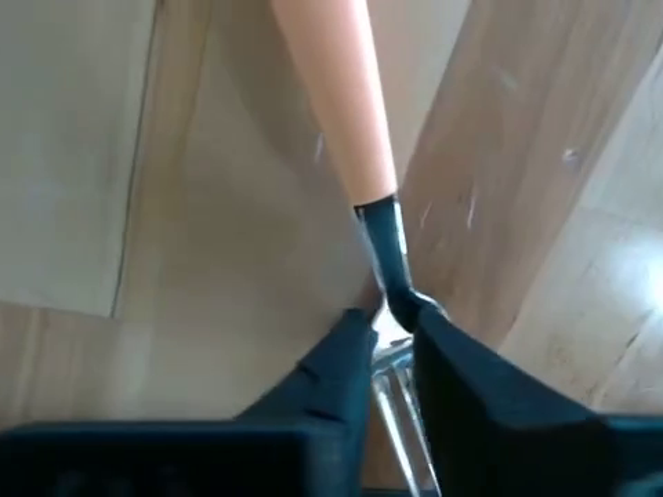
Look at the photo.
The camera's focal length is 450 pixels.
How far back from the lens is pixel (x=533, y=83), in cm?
8.4 centimeters

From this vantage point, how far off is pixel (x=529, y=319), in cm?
11.1 centimeters

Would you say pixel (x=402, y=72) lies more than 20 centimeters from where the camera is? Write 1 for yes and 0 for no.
0

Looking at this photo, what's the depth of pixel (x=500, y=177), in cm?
9.2 centimeters

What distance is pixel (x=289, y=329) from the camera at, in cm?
9.7 centimeters

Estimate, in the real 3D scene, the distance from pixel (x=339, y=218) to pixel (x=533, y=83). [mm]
45 millimeters

